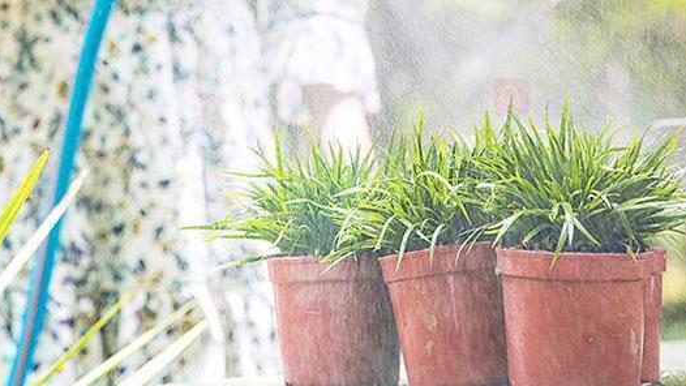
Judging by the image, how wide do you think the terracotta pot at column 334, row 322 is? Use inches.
5.2
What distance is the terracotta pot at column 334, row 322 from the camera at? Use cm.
168.7
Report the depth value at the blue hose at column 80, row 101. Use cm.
189.6
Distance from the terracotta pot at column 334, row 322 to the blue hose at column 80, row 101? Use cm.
36.7
